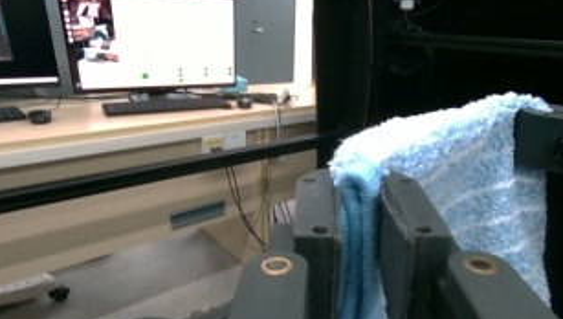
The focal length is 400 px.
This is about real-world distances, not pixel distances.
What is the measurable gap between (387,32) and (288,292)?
4.336 ft

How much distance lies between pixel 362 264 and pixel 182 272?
1811mm

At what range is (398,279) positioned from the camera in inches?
3.04

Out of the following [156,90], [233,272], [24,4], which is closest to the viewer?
[24,4]

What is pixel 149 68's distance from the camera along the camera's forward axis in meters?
1.57

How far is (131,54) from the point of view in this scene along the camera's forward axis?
1.52 metres

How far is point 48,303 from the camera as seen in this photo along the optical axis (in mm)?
1585

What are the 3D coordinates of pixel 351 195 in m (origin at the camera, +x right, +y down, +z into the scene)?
(0.017, 0.009, 0.095)

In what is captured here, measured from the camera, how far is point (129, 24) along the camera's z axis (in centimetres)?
149.0

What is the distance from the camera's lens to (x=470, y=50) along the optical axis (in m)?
1.14

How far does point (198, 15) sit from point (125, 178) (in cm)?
89.4

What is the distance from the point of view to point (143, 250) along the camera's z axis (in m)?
1.94

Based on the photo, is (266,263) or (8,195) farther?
(8,195)

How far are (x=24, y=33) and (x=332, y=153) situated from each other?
3.539ft

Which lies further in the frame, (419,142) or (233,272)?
(233,272)

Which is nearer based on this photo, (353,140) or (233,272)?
(353,140)

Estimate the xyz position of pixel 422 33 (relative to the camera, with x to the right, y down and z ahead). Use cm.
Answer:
(43.0, -38.1, 119.9)

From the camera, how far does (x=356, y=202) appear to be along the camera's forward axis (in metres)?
0.10

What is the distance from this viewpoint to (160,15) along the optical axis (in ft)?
5.03

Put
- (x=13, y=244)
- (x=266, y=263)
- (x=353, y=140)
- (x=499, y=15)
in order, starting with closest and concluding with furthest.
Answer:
1. (x=266, y=263)
2. (x=353, y=140)
3. (x=499, y=15)
4. (x=13, y=244)

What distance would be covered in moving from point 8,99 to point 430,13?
1.49m

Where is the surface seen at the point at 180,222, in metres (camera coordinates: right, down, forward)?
(-0.361, 0.231, 1.462)

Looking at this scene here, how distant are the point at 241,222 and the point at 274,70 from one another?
3.63 meters
